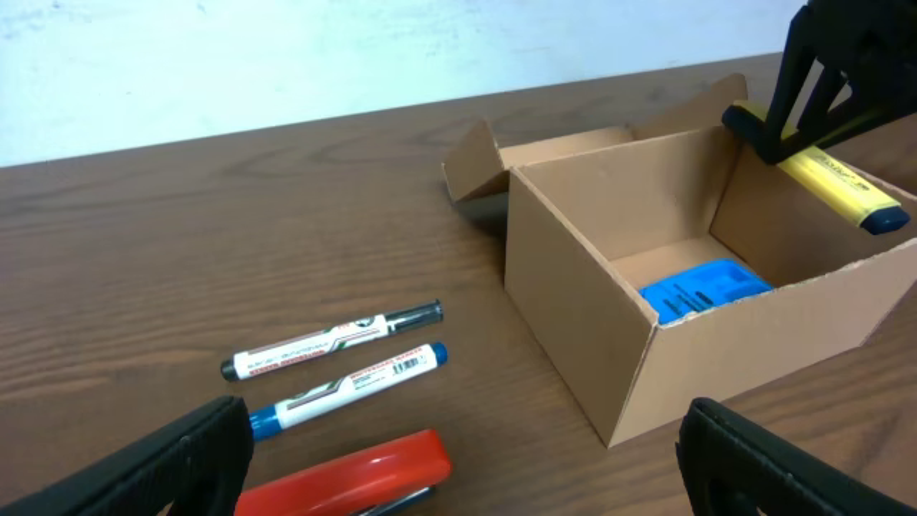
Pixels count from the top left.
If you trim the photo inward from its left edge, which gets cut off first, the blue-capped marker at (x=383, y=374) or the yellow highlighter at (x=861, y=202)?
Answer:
The blue-capped marker
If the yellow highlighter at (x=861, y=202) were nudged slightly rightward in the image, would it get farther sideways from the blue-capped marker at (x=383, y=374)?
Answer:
Yes
